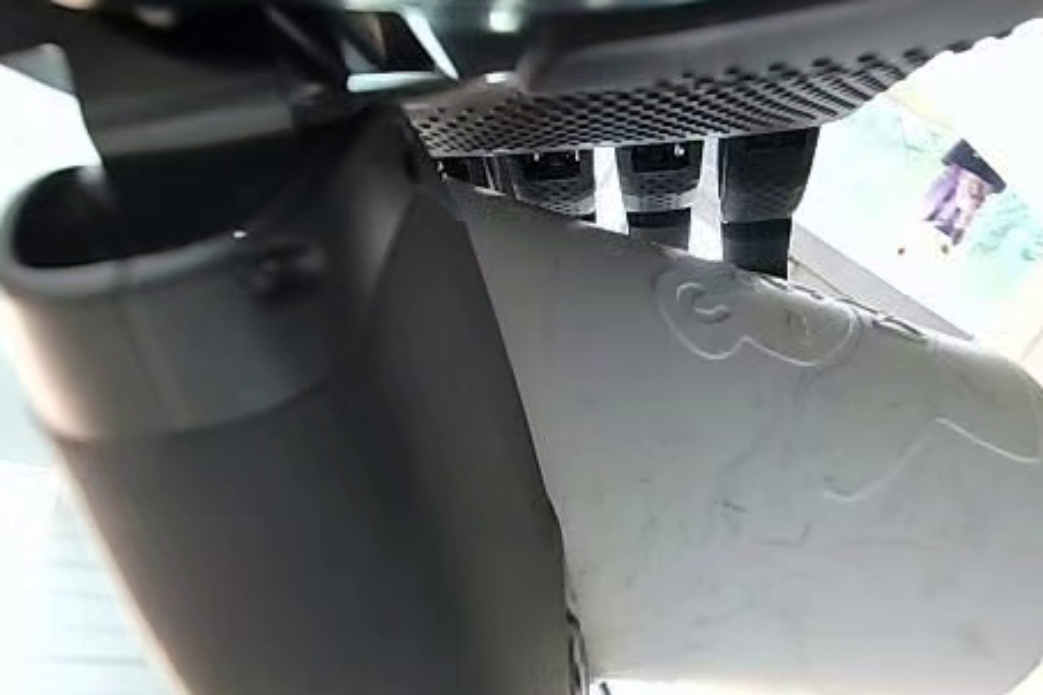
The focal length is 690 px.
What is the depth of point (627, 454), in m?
0.073
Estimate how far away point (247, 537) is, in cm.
5.0
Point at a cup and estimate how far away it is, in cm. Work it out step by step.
Location: (809, 495)
Edge pixels: (680, 680), (798, 288)
Span in the image = √((798 - 680)² + (680 - 288)²) = 409 px
Real span ≈ 4.8 cm
Depth = focal length · real span / span in the image = 690 · 4.8 / 409 = 8.1 cm
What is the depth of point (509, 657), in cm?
6.3
